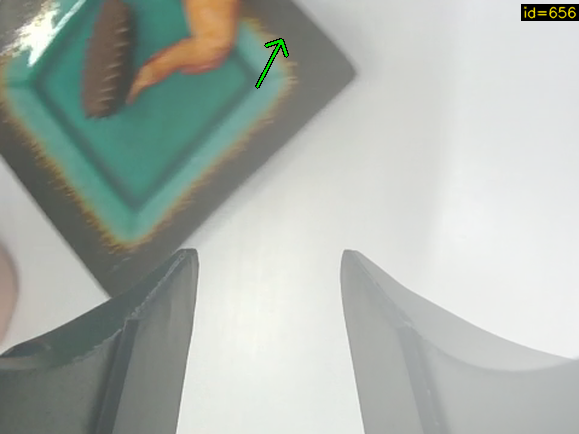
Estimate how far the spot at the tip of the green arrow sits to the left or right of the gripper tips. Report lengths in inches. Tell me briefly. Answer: From here, 0.3 inches right.
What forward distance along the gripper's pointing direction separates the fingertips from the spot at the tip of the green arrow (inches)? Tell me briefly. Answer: About 6.1 inches along the axis.
